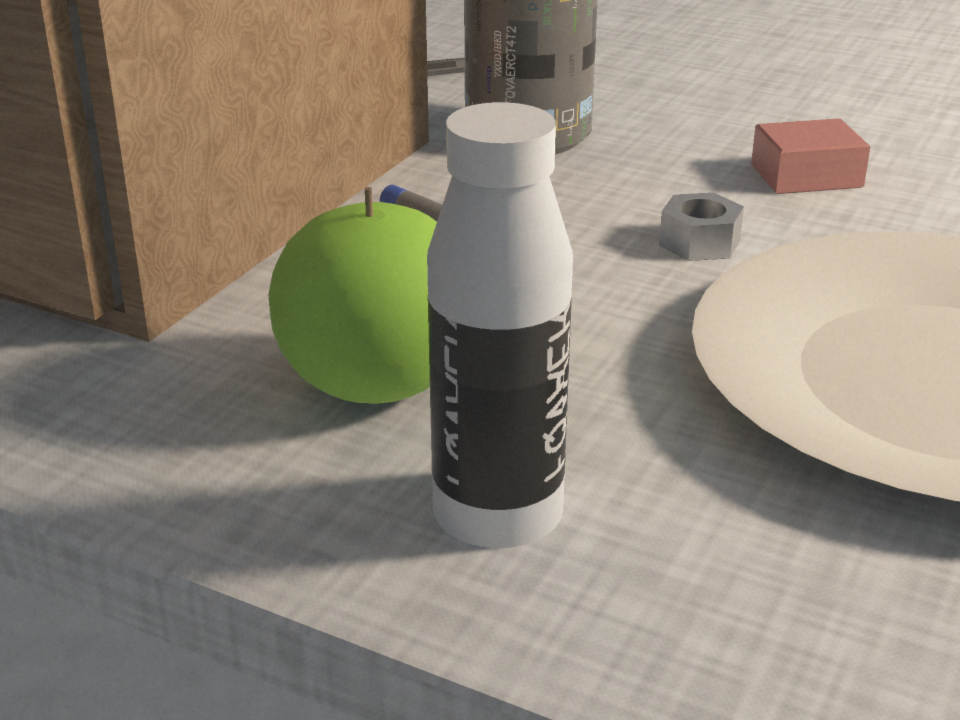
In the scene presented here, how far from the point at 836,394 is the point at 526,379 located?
0.152 metres

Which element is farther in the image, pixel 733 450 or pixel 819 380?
pixel 819 380

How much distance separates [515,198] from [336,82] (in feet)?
0.863

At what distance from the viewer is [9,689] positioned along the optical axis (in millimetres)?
1300

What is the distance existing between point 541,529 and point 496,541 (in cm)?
1.5

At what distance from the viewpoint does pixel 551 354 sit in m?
0.396

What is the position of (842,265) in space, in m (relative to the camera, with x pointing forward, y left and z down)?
(0.561, -0.149, -0.039)

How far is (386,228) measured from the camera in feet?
1.527

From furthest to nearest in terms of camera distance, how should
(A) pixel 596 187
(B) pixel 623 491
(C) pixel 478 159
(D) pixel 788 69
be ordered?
1. (D) pixel 788 69
2. (A) pixel 596 187
3. (B) pixel 623 491
4. (C) pixel 478 159

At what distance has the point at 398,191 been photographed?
0.623 m

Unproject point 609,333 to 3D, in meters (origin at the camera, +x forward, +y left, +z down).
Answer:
(0.538, -0.051, -0.010)

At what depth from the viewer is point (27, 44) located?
1.547 ft

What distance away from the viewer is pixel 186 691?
1.297 m

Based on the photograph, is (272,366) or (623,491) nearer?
(623,491)

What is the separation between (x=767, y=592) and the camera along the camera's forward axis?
1.338ft

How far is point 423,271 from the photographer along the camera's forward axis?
0.460 meters

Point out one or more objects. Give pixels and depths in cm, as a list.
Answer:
- bottle [499,330]: 38.4 cm

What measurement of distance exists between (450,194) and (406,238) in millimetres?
84
